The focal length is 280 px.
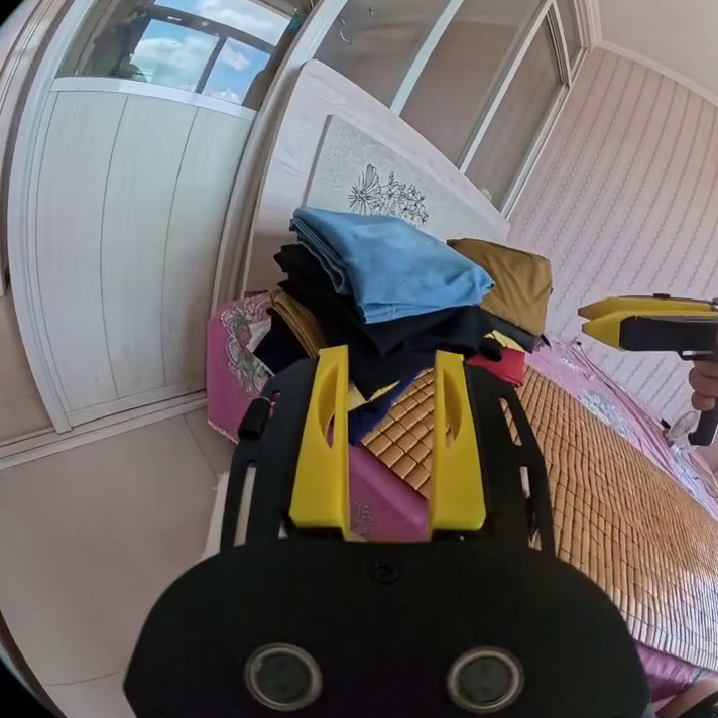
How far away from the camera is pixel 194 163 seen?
54.1 centimetres

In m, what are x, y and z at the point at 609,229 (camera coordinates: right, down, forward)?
(2.044, -1.073, 1.598)

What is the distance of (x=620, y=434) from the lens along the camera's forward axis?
2.948 ft

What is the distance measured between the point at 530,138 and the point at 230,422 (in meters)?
2.894

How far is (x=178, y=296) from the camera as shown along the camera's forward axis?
75.7 cm

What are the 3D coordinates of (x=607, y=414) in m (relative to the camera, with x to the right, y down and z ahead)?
(1.200, 0.292, 1.033)

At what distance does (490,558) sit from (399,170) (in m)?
1.081

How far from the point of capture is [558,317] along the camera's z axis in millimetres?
2088

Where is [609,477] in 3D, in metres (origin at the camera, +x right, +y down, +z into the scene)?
(0.732, 0.369, 0.592)

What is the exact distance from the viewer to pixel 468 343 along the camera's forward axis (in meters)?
0.445

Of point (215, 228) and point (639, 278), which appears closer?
point (215, 228)

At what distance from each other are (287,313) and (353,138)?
23.01 inches

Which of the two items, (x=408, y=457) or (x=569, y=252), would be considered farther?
(x=569, y=252)

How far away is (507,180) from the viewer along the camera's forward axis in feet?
6.126

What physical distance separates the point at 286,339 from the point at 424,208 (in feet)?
2.985

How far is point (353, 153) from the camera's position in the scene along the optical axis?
0.695 meters

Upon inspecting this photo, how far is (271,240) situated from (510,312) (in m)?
0.660

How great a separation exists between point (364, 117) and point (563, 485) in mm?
1106

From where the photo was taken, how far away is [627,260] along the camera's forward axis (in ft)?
5.138

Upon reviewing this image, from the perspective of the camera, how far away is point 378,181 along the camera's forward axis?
0.819 meters

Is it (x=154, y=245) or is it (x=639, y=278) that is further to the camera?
(x=639, y=278)

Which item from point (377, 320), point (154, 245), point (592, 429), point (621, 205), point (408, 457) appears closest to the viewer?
point (377, 320)

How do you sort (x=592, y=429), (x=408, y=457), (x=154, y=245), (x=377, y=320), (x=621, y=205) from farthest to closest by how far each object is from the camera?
1. (x=621, y=205)
2. (x=592, y=429)
3. (x=154, y=245)
4. (x=408, y=457)
5. (x=377, y=320)
